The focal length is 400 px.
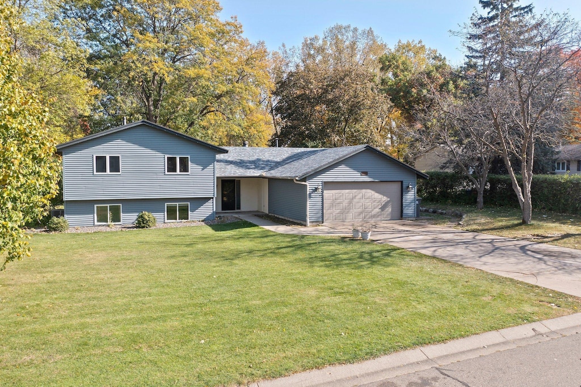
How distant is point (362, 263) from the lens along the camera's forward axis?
11.3 m

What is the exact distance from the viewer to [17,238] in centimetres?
706

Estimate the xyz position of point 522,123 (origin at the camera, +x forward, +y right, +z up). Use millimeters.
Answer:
(19297, 11119, 3334)

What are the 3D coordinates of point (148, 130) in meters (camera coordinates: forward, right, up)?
(20.33, -7.18, 3.17)

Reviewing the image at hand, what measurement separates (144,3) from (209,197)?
1502cm

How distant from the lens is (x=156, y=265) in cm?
1120

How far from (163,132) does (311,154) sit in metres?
9.07

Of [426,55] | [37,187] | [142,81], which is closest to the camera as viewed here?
[37,187]

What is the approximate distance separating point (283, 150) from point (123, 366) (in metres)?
23.9

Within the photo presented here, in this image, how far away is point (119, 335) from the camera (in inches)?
249

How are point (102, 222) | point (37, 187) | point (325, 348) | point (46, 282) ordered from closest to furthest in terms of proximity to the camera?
point (325, 348) → point (37, 187) → point (46, 282) → point (102, 222)

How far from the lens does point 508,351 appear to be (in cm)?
601

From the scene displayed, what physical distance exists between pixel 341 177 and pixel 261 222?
4.68m

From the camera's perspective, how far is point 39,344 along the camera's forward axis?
19.6 ft

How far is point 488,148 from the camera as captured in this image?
23.8 m

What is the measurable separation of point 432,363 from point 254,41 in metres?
37.5

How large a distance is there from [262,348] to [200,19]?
1141 inches

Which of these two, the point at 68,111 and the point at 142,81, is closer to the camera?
the point at 68,111

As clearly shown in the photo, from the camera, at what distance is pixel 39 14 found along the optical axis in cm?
2325

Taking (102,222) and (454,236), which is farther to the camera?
(102,222)

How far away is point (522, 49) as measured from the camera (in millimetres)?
17312

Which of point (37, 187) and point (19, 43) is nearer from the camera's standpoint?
point (37, 187)

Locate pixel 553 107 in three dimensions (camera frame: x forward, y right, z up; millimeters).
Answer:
(19766, 12923, 4224)
